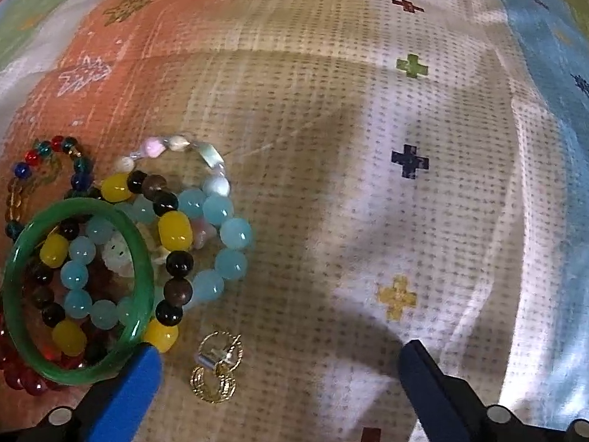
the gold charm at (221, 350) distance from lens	0.116m
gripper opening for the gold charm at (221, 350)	0.014m
